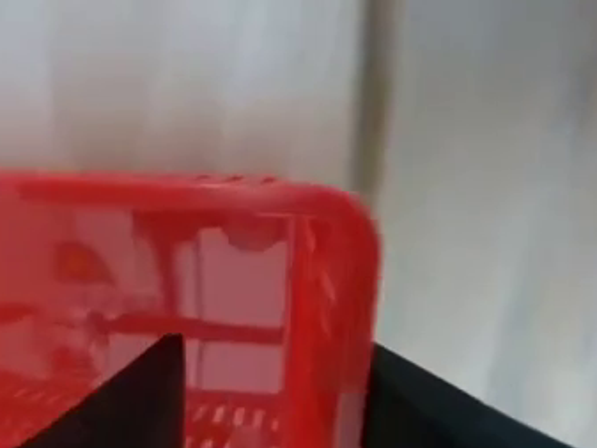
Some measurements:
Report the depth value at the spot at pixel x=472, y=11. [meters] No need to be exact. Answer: It's roughly 0.17 meters from the lens.
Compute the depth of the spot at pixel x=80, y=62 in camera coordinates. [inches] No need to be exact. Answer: 7 inches or so.
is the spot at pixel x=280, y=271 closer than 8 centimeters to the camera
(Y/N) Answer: N
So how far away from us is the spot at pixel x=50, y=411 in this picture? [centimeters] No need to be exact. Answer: Close to 19 centimeters.
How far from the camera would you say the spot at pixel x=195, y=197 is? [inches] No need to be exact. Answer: Around 3 inches.
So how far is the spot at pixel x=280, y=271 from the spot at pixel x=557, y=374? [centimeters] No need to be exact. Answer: It's about 10 centimeters.
